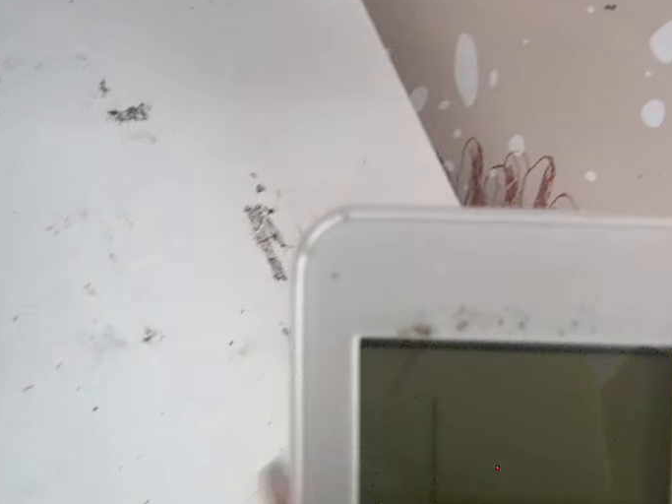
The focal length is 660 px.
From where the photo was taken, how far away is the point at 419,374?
0.247 feet

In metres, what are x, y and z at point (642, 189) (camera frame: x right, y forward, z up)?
(0.306, 0.618, 0.060)

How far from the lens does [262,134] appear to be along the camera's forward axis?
0.46m

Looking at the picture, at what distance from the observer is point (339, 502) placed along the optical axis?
76mm

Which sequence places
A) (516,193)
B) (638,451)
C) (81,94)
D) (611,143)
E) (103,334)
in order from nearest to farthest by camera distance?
(638,451) → (103,334) → (81,94) → (611,143) → (516,193)

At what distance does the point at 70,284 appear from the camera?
1.025ft

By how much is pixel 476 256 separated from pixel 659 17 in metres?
0.62

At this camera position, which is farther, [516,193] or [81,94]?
[516,193]

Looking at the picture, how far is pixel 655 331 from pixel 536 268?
15 mm

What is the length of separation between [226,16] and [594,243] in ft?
1.46

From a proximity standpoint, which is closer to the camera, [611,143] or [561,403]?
[561,403]

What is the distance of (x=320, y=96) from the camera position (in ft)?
1.74

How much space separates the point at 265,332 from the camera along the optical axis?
0.38m

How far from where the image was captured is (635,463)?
6.9 cm

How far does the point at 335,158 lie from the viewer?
19.99 inches

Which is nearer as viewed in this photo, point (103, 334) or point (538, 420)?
point (538, 420)

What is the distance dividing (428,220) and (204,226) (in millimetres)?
316

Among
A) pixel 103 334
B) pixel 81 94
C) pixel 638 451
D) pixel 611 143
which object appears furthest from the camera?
pixel 611 143

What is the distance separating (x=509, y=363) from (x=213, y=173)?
348mm

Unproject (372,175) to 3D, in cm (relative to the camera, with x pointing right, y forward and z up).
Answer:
(3.4, 54.1, 5.5)

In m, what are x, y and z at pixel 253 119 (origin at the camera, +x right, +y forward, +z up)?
(-0.046, 0.457, 0.077)

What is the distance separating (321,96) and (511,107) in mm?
241

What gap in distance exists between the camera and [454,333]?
0.07 meters
